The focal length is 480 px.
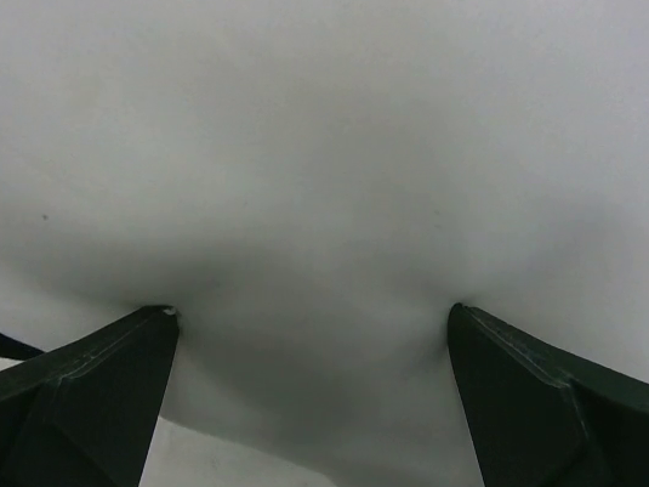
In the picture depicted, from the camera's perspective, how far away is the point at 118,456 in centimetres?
10.8

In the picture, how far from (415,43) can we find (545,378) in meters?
0.092

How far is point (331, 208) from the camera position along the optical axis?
0.138 metres

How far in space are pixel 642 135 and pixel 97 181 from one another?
0.506 ft

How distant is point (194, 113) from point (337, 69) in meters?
0.041

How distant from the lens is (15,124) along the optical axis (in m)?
0.130

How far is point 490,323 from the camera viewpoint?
0.123 meters

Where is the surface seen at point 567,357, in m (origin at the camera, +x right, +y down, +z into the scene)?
(0.049, 0.023, 0.098)

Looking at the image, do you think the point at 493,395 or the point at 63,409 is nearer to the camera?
the point at 63,409

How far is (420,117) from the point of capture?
135mm

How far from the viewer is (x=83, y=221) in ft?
0.436

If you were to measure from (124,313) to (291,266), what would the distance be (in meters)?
0.055

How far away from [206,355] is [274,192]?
0.057m

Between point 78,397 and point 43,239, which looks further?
point 43,239

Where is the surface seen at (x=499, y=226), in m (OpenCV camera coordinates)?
(0.051, -0.005, 0.139)

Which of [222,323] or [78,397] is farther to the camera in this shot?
[222,323]

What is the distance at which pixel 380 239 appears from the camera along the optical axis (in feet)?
0.458

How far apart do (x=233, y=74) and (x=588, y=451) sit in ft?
0.387

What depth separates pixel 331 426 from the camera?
163mm

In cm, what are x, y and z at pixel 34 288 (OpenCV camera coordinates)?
(-8.9, 1.4, 14.3)

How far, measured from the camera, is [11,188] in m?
0.132
